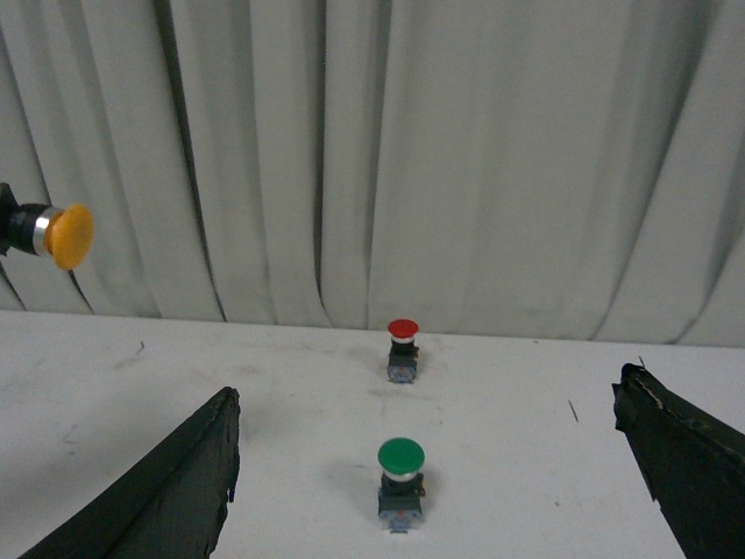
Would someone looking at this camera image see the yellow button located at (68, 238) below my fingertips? no
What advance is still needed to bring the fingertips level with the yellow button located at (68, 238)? 0.163 m
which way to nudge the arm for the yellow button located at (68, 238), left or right left
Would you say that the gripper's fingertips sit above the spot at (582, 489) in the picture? yes
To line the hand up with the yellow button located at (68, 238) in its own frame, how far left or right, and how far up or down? left by 0.182 m / down by 0.038 m
